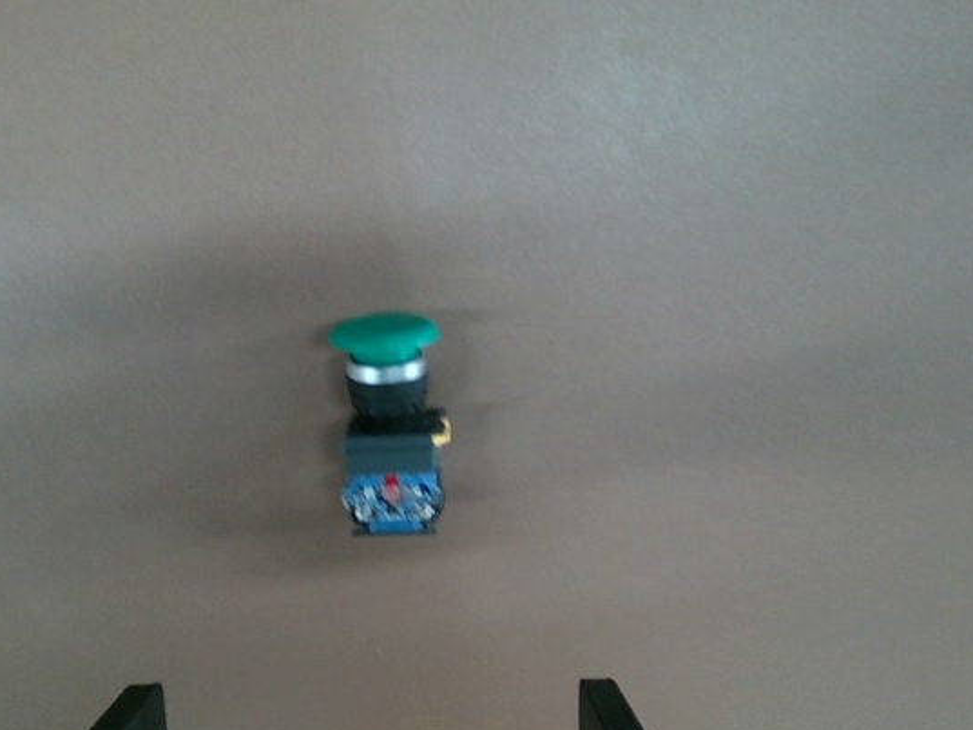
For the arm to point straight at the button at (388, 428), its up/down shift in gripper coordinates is 53 millimetres up.
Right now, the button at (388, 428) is 108 millimetres from the gripper tips.
